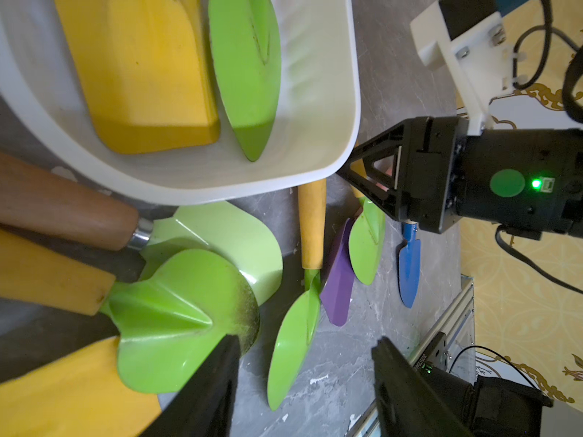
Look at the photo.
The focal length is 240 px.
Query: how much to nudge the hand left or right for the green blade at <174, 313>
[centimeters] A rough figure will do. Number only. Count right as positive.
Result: -7
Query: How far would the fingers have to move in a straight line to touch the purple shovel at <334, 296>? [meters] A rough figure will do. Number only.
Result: 0.14
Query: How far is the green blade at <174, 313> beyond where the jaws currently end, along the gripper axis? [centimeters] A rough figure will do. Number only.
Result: 3
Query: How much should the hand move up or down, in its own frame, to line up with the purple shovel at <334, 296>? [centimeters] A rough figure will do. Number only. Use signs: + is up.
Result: -8
